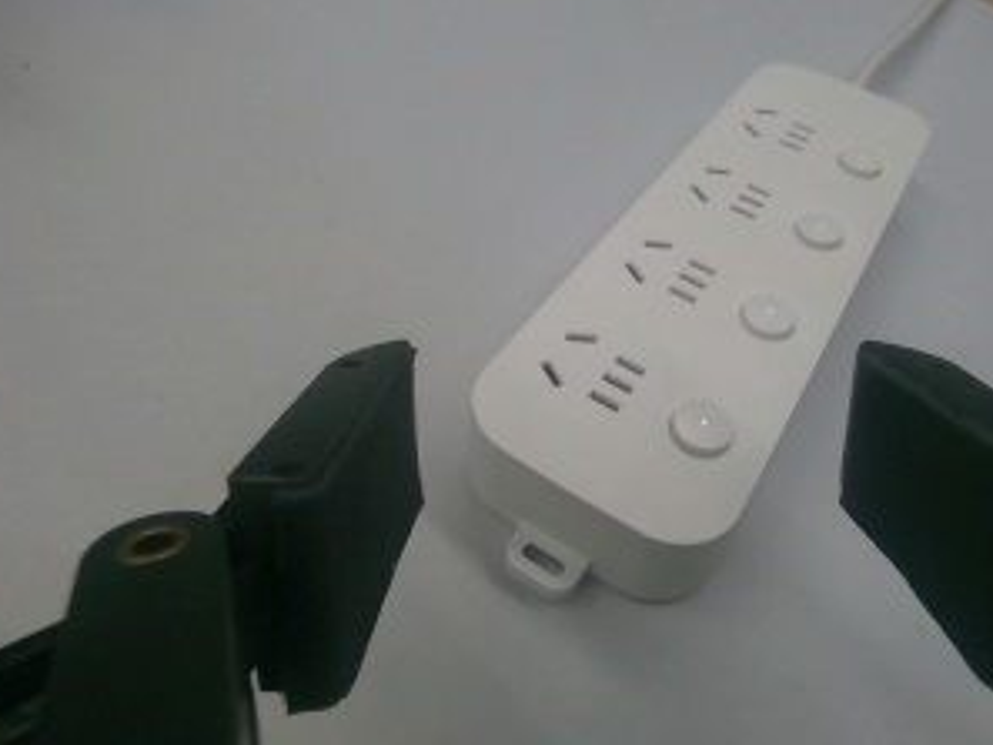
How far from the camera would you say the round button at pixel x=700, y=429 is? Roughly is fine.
0.17m.
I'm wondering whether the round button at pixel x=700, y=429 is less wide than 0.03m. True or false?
True.
